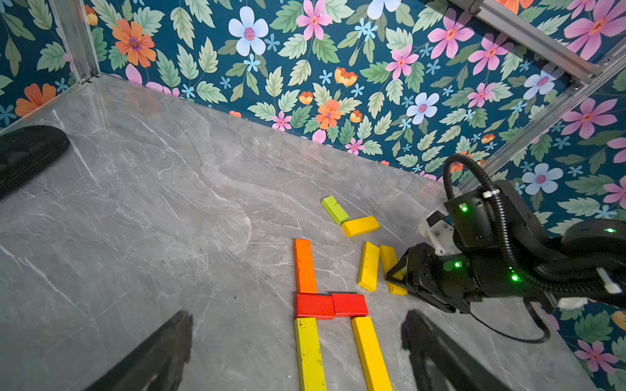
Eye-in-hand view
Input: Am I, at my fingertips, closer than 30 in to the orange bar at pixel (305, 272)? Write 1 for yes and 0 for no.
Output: 1
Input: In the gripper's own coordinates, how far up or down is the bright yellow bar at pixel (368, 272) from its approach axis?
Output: down 8.3 in
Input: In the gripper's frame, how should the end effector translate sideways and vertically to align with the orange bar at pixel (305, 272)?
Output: right 0.2 in; down 6.9 in
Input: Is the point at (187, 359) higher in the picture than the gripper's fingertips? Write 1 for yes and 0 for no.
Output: 0
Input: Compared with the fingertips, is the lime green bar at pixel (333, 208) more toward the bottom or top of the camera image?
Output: top
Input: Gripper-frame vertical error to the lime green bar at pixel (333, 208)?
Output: down 5.9 in
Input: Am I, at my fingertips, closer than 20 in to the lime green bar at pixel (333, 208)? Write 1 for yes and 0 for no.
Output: 1
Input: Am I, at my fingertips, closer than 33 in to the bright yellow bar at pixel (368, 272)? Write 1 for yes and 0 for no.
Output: 1
